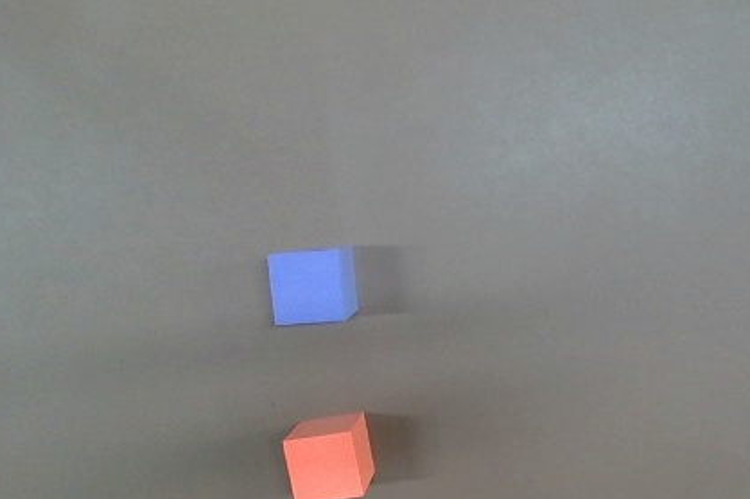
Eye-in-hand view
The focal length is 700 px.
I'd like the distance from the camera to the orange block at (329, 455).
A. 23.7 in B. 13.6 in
A. 23.7 in
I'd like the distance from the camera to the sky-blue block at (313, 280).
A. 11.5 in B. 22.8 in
B. 22.8 in
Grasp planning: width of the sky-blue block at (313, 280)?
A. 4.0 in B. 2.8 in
B. 2.8 in
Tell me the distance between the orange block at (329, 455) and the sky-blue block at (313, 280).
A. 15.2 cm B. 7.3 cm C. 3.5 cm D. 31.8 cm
A. 15.2 cm
